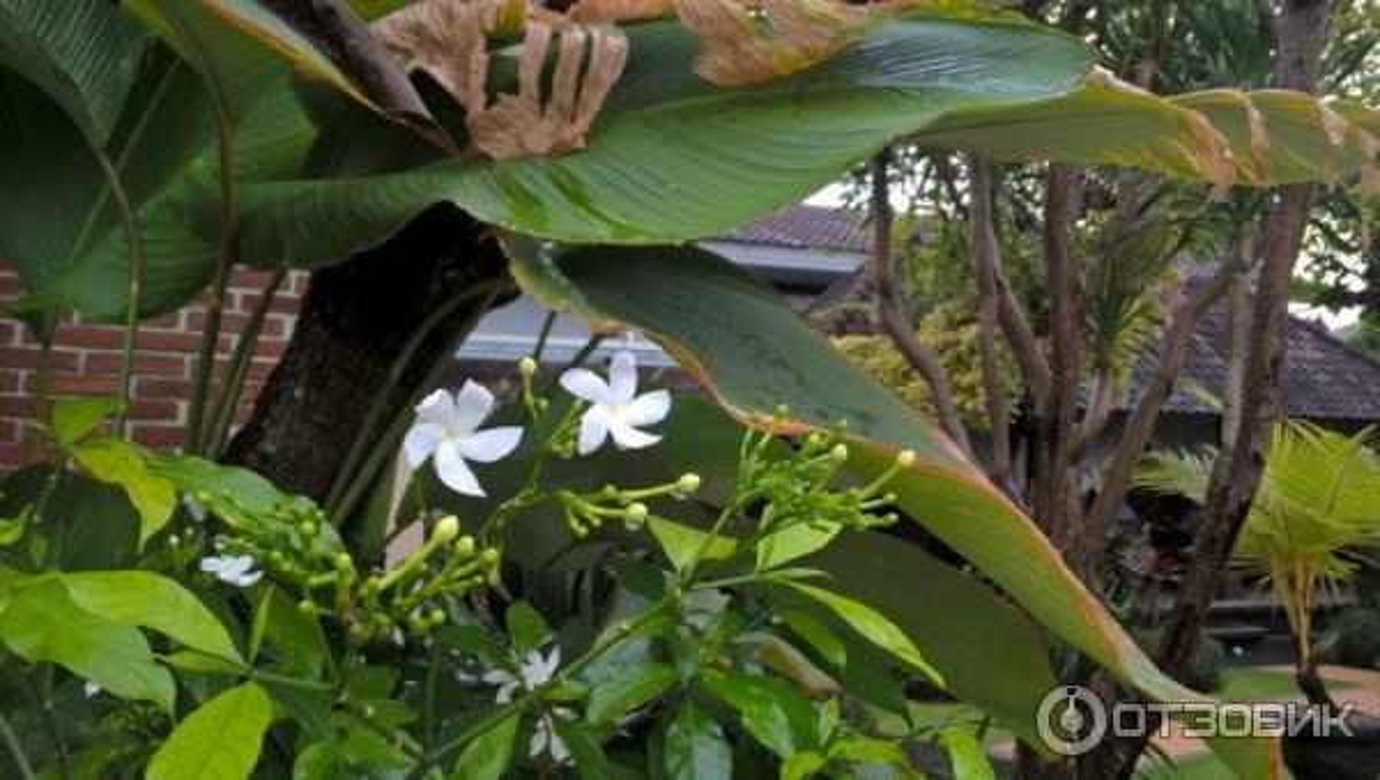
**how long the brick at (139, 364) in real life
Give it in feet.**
roughly 0.7 ft

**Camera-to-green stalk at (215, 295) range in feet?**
roughly 5.7 ft

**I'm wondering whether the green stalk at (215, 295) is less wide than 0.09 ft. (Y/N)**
Y

